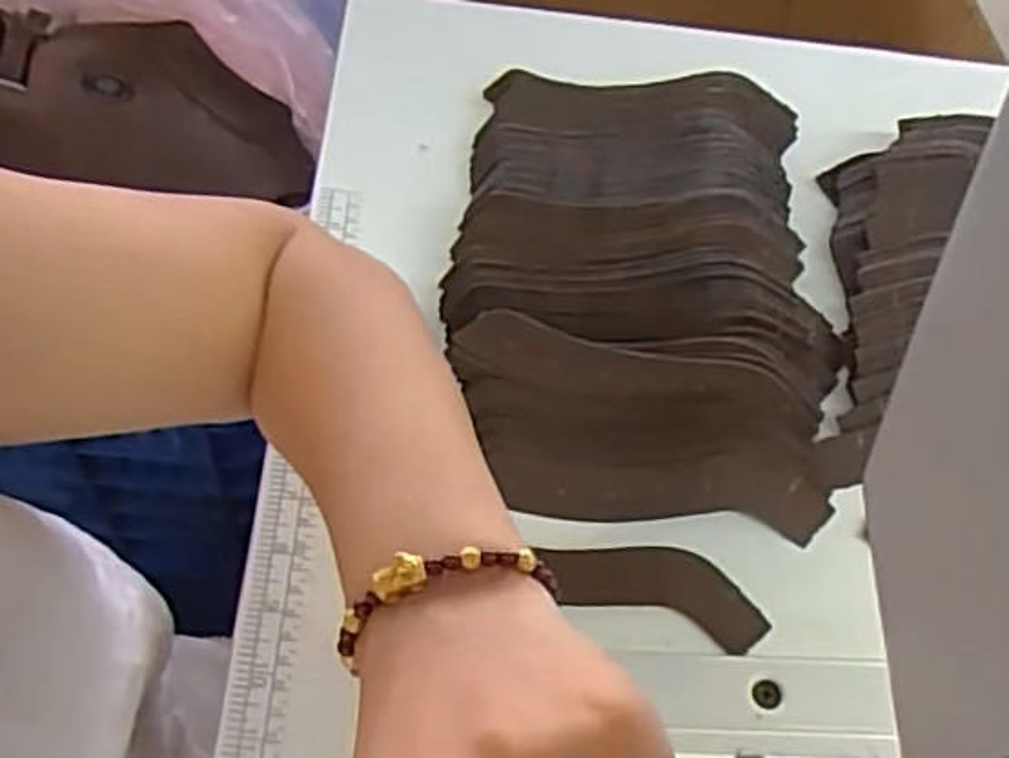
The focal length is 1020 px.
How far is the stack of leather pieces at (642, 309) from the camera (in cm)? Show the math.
Edge pixels: (639, 85), (639, 522)
True span ≈ 22.0 cm
Span in pixels = 522 − 85 = 437 px
Depth = focal length × true span ÷ span in pixels = 1020 × 22.0 ÷ 437 = 51.4 cm
